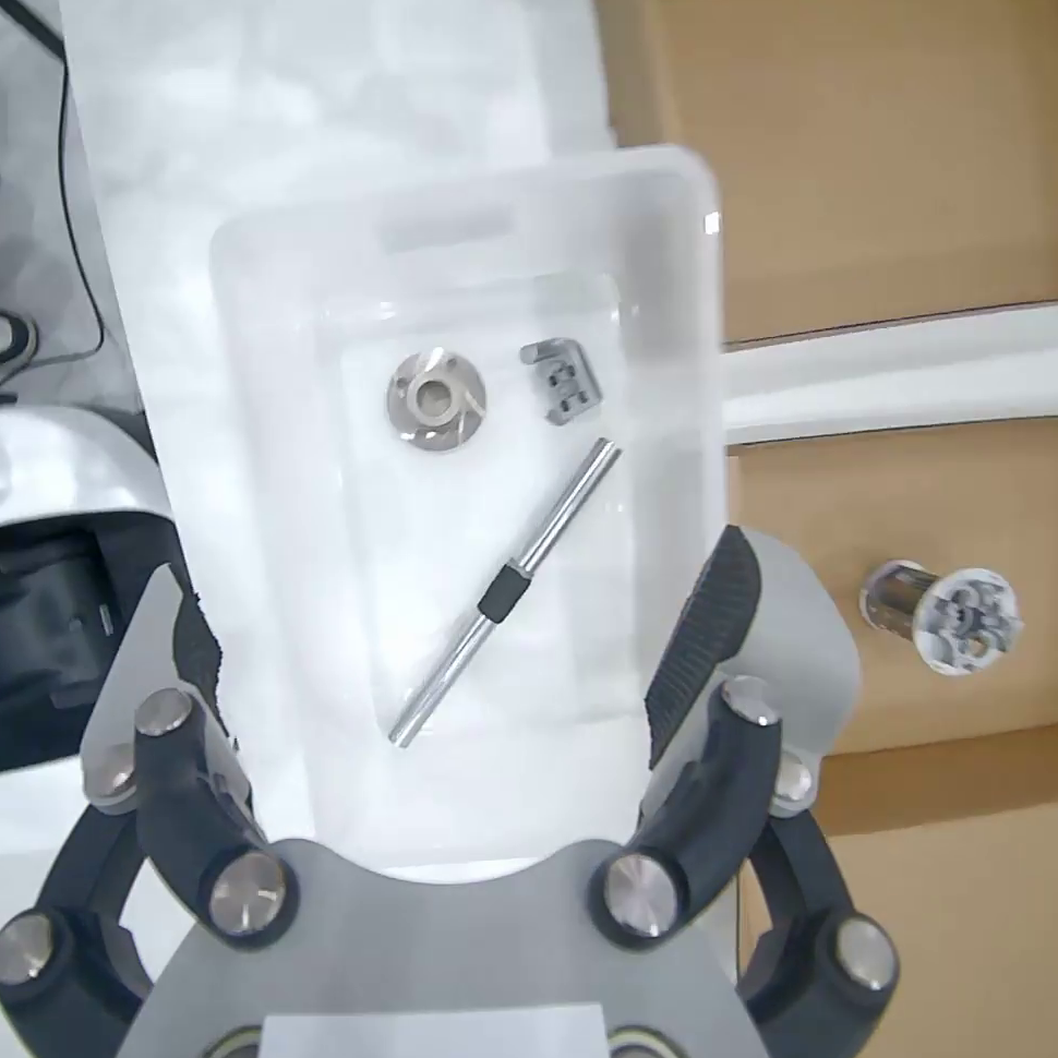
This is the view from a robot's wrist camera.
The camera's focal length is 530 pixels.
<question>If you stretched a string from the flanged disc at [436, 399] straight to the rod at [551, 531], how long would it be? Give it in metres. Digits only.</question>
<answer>0.103</answer>
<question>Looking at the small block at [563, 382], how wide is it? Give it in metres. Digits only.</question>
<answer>0.030</answer>
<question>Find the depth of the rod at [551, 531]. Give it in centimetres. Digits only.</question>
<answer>31.4</answer>
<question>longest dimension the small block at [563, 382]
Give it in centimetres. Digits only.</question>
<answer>4.7</answer>
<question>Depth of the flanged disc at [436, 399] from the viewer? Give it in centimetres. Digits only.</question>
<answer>30.4</answer>
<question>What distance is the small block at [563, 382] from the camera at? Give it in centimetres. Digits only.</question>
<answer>29.9</answer>
